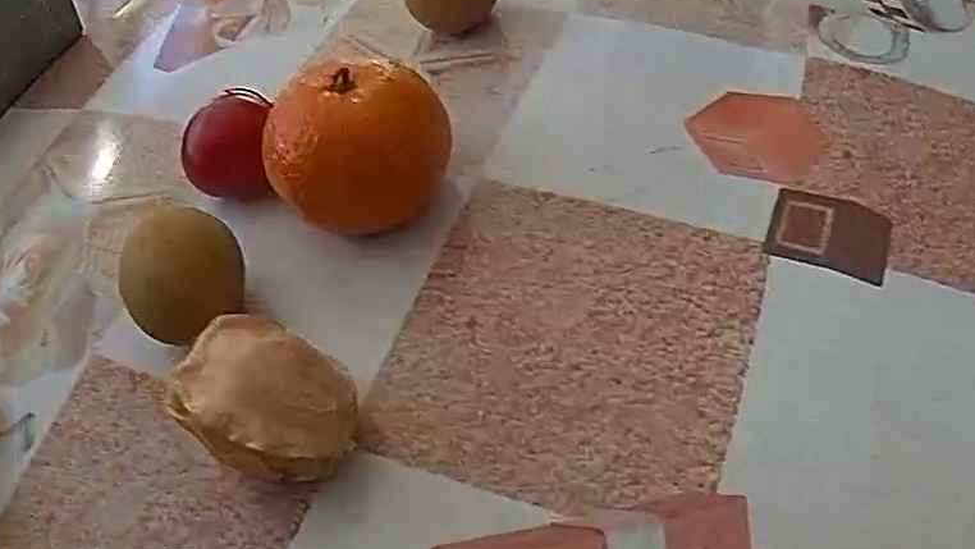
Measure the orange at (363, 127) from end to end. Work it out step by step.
Actual size: about 3.5 cm
Opposite edges: (318, 227), (394, 62)
Size in the image = sqrt((394 - 318)^2 + (227 - 62)^2) = 182 px
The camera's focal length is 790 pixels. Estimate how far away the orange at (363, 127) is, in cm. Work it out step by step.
Depth = focal length * actual size / size in the image = 790 * 3.5 / 182 = 15.2 cm
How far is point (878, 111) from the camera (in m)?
0.175
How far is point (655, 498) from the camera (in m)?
0.126
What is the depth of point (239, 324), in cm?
12.4
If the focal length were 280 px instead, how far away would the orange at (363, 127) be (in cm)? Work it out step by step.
Depth = focal length * actual size / size in the image = 280 * 3.5 / 182 = 5.4 cm
